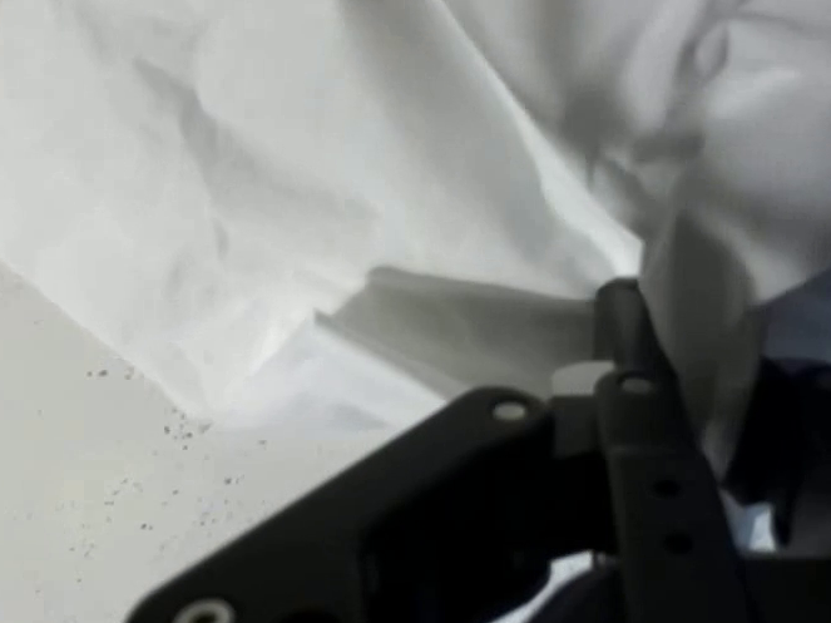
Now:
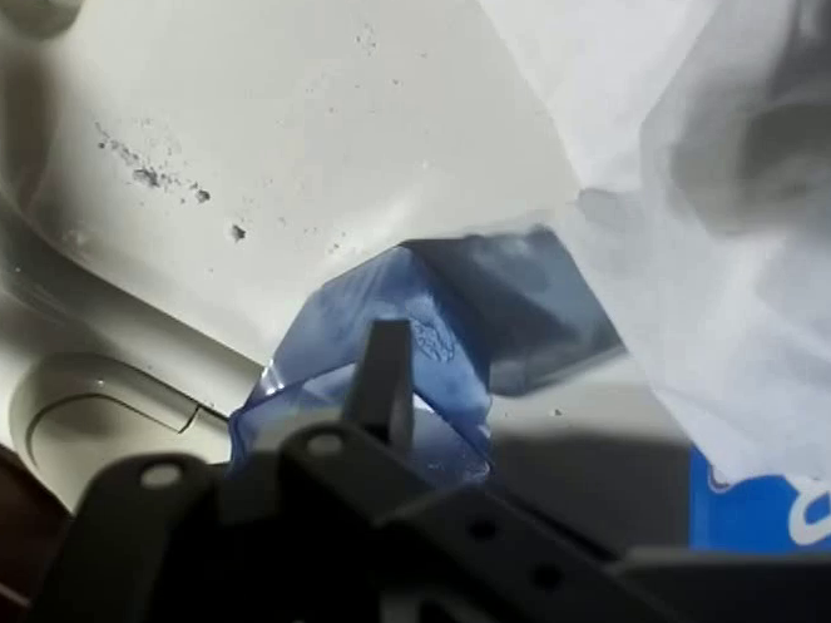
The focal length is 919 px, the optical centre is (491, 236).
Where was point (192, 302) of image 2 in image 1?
out of view
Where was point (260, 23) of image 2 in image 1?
[28, 421]
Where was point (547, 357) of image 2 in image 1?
out of view
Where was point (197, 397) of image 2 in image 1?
out of view
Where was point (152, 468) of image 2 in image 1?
on the gripper
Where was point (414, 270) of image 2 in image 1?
out of view
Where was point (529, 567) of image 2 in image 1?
on the gripper
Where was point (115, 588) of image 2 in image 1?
on the gripper
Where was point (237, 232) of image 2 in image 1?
out of view
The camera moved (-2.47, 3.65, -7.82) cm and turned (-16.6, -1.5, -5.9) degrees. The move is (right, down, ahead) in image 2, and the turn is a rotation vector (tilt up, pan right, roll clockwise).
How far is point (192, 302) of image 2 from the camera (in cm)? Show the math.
Match in image 1: out of view, so can't triangulate
Depth by eye ≈ 37.2 cm
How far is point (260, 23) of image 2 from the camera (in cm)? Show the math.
Match in image 1: (28, 421)
Lens distortion: small
Corrected for the turn = (28, 421) rotated by (16.6, 1.5, 5.9) degrees = (59, 106)
Shift in x = 59 − 260 = -201 px
Pixels from centre = 59 − 491 = -432 px
Depth = (focal length × move right − pixels from centre × move ahead) ÷ shift = (919 × (-2.47) − (-432) × (-7.82)) ÷ (-201) = (-2269.93 − 3378.24) ÷ (-201) = -5648.17 ÷ (-201) = 28.1 cm
